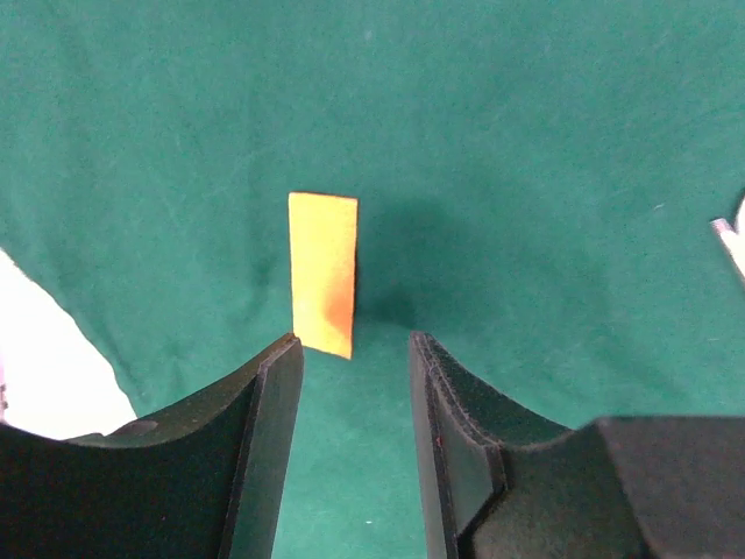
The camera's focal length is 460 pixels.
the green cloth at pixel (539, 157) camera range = 12.5 centimetres.
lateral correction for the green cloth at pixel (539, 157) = Right.
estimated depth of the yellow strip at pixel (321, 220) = 15.2 centimetres.
